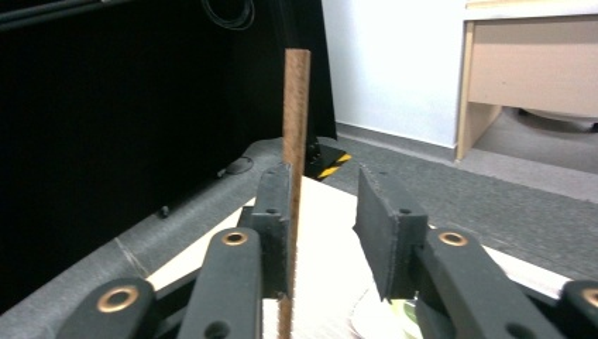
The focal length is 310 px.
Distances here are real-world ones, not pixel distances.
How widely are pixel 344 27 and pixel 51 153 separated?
1.468m

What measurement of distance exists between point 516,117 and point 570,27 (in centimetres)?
84.3

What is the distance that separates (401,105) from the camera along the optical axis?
5.391 feet

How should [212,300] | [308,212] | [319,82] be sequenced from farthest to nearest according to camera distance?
[319,82]
[308,212]
[212,300]

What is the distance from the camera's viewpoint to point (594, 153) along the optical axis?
139.5 centimetres

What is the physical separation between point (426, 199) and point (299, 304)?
1.115 meters

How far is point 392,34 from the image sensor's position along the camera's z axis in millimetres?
1466

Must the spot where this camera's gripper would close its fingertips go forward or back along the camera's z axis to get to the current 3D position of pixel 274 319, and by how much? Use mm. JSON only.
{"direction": "forward", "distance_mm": 309}

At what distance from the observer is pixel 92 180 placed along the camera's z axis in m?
1.320

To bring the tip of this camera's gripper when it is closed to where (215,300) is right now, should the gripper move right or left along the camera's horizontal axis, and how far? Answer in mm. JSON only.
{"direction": "left", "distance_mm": 23}

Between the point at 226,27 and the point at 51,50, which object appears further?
the point at 226,27

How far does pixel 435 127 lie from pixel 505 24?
549 mm

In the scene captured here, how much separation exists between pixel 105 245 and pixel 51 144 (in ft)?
1.933

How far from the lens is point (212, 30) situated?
1.482 m

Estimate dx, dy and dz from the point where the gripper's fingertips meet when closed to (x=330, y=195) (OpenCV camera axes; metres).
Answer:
(0.056, 0.046, 0.504)

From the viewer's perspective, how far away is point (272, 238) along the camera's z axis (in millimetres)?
73

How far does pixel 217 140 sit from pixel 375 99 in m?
0.926

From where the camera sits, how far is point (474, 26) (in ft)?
3.971

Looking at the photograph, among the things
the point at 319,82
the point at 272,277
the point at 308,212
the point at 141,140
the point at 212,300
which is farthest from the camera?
the point at 319,82

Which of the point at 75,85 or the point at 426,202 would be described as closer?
the point at 75,85

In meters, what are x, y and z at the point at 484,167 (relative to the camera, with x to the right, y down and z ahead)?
(0.900, -0.009, 1.473)

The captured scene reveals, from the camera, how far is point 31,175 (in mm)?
1163

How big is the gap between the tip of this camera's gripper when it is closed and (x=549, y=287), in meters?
0.430

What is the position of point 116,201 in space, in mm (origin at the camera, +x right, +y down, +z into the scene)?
(-850, 149, 1425)

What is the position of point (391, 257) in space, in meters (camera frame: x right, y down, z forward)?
(0.024, 0.022, 0.078)

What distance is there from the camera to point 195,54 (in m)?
1.462
